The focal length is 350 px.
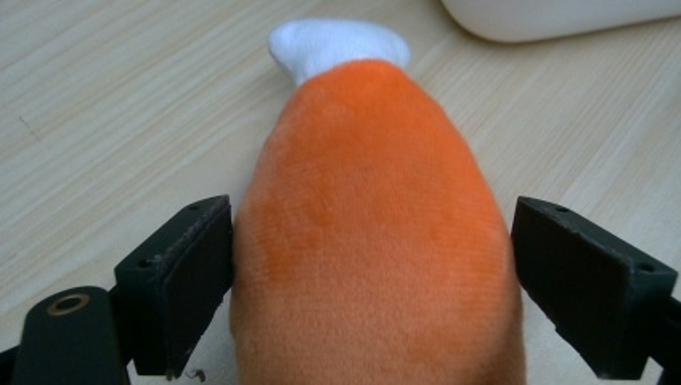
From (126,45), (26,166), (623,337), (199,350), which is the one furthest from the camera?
(126,45)

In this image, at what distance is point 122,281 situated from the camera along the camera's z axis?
0.060 meters

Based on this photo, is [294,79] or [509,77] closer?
[294,79]

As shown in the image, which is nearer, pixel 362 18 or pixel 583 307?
pixel 583 307

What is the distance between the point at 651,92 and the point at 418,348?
16.4cm

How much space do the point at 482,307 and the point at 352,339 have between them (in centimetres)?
2.7

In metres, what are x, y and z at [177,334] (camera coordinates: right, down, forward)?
(-0.030, 0.027, 0.065)

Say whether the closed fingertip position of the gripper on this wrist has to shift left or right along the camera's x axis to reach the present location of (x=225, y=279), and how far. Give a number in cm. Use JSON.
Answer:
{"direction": "left", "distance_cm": 3.8}

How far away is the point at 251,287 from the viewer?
80 millimetres

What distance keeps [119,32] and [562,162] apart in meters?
0.209

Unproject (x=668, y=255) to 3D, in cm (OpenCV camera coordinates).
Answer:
(11.6, 2.3, 12.2)

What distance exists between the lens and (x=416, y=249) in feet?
0.236

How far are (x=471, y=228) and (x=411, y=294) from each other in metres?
0.021

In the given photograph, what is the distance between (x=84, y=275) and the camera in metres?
0.121

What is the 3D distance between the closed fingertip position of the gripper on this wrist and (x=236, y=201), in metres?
0.053

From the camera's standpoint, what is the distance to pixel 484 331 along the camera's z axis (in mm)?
69

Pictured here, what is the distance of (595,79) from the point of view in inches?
6.03

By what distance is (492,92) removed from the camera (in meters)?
0.151

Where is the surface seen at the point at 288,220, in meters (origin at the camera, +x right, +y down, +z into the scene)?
(-0.011, 0.007, 0.079)

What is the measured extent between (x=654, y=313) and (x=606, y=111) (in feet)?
0.386

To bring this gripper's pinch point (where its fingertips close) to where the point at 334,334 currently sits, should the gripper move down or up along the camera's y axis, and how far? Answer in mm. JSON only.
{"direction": "down", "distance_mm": 22}

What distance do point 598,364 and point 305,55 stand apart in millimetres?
111

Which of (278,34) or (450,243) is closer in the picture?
(450,243)

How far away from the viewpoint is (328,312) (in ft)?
0.229

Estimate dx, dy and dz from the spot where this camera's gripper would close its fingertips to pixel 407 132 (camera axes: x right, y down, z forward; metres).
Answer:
(0.006, -0.021, -0.026)

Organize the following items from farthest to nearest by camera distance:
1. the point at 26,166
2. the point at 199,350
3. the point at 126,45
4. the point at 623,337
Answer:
the point at 126,45
the point at 26,166
the point at 199,350
the point at 623,337

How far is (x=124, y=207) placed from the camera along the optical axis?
13.1 cm
